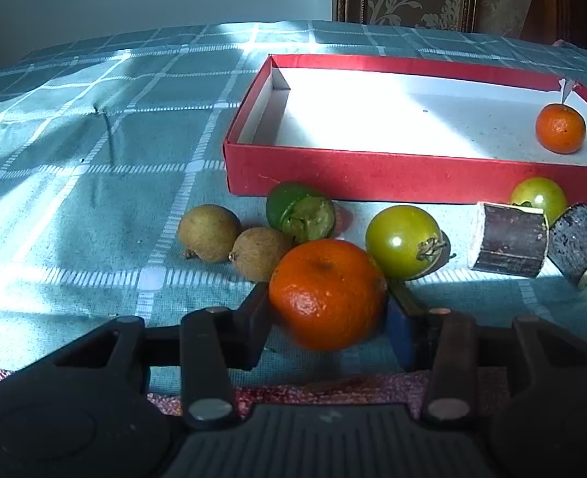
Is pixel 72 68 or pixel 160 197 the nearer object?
pixel 160 197

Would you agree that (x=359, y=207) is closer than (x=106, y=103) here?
Yes

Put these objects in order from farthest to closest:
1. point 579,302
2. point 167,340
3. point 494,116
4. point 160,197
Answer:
point 494,116
point 160,197
point 579,302
point 167,340

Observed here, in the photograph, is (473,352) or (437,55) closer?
(473,352)

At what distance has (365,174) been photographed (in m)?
0.214

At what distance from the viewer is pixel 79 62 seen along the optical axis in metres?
0.502

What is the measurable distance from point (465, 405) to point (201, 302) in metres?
0.134

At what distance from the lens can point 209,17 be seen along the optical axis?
80.6 cm

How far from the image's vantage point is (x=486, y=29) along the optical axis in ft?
3.165

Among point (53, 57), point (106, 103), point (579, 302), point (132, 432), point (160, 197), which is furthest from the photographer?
point (53, 57)

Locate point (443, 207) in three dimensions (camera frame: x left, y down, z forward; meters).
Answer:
(-0.086, -0.017, 0.223)

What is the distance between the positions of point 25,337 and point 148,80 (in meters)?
0.343

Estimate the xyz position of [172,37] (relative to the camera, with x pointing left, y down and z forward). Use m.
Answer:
(0.201, -0.314, 0.573)

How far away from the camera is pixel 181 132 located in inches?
12.04

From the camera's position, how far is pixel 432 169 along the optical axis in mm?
206

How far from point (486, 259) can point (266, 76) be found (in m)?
0.253

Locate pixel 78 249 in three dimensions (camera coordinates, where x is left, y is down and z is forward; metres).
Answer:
(0.118, 0.009, 0.202)

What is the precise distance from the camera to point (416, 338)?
103 mm

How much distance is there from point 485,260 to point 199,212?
5.24 inches

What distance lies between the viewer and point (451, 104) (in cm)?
33.6

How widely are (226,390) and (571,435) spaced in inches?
2.38

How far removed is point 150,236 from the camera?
21.0 centimetres

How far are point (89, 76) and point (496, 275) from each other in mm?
495
